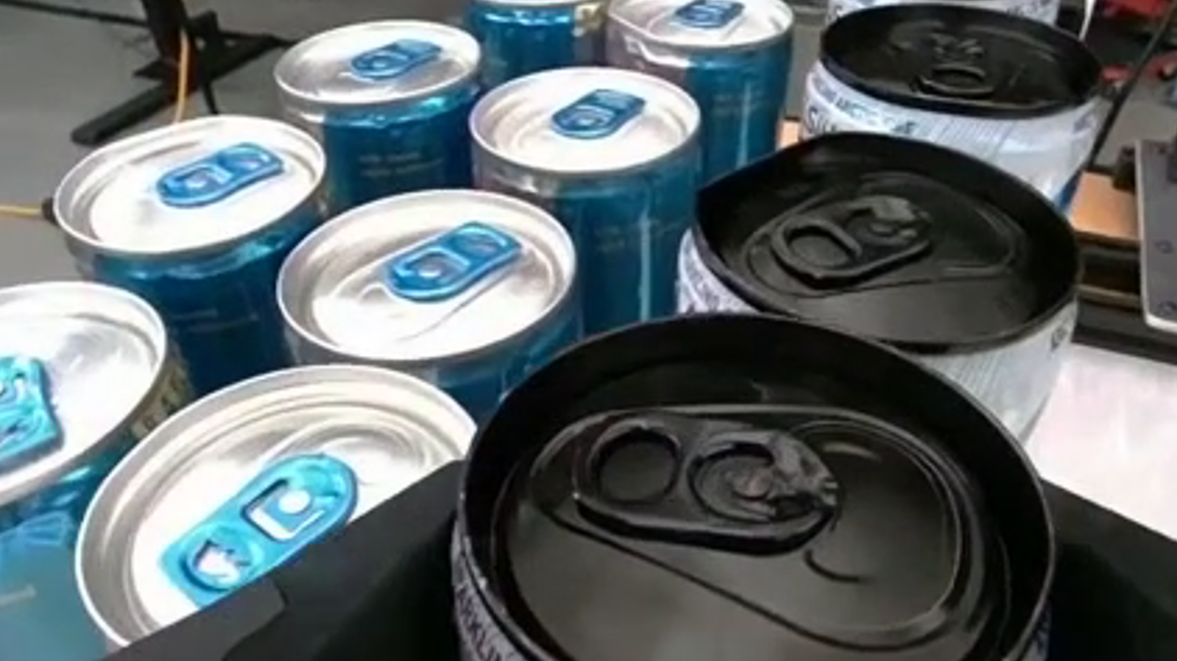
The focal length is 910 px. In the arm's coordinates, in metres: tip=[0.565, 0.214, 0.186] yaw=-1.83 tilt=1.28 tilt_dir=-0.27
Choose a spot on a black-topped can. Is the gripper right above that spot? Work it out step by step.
Black-topped can: pixel (751, 545)
Where the gripper would land: (710, 497)
Offset right in the image ≈ 0.000 m
Offset up in the image ≈ -0.023 m
Image right, in the arm's axes = (cos(yaw), sin(yaw)) = (cos(-1.83), sin(-1.83)) = (-0.256, -0.967)
Image up, in the arm's axes = (-sin(yaw), cos(yaw)) = (0.967, -0.256)
Move = offset right × image right + offset up × image up = 0.000 × (-0.256, -0.967) + (-0.023) × (0.967, -0.256) = (-0.022, 0.006) m
Target = tip + move = (0.565, 0.214) + (-0.022, 0.006) = (0.543, 0.220) m
Distance to move = √((-0.022)² + 0.006²) = 0.023 m
Lined up (within 0.02 m)? 0.023 ≥ 0.02, so no
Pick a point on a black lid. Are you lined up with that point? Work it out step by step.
Black lid: pixel (944, 57)
Where the gripper would land: (710, 497)
Offset right in the image ≈ 0.052 m
Offset up in the image ≈ 0.098 m
Image right, in the arm's axes = (cos(yaw), sin(yaw)) = (cos(-1.83), sin(-1.83)) = (-0.256, -0.967)
Image up, in the arm's axes = (-sin(yaw), cos(yaw)) = (0.967, -0.256)
Move = offset right × image right + offset up × image up = 0.052 × (-0.256, -0.967) + 0.098 × (0.967, -0.256) = (0.081, -0.075) m
Target = tip + move = (0.565, 0.214) + (0.081, -0.075) = (0.646, 0.139) m
Distance to move = √(0.081² + (-0.075)²) = 0.110 m
Lined up (within 0.02 m)? 0.110 ≥ 0.02, so no
